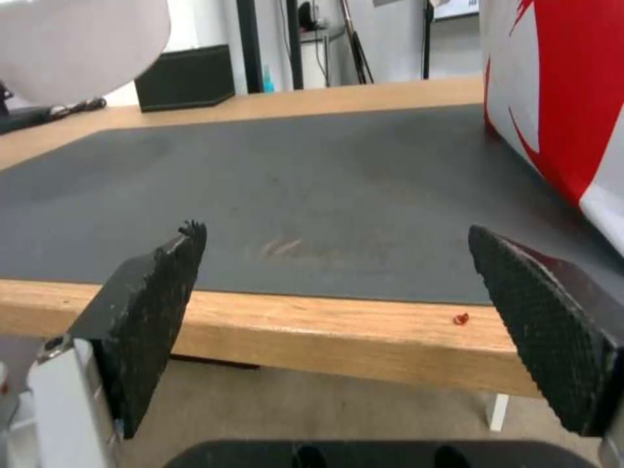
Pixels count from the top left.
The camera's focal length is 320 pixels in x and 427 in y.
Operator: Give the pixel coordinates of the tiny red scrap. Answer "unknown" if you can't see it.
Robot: x=461, y=319
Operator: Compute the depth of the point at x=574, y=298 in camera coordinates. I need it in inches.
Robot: 3.2 inches
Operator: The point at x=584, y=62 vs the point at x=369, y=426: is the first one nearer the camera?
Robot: Yes
